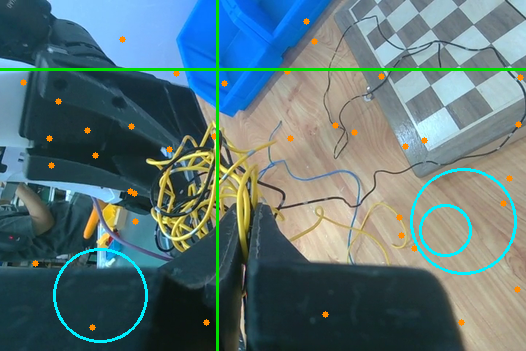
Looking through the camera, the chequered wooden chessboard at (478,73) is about twenty-nine centimetres away.
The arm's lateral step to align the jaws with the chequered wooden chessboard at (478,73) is twenty-one centimetres right.
